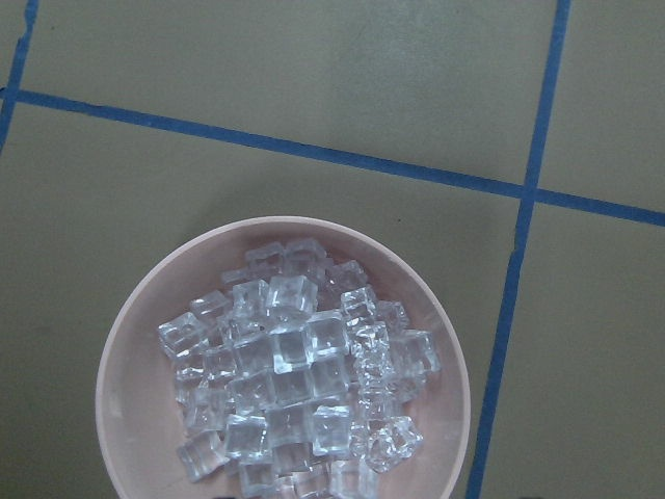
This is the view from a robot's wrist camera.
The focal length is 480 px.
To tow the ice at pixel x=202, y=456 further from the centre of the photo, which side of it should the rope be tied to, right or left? Left.
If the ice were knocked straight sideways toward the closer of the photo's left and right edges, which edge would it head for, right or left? Left.
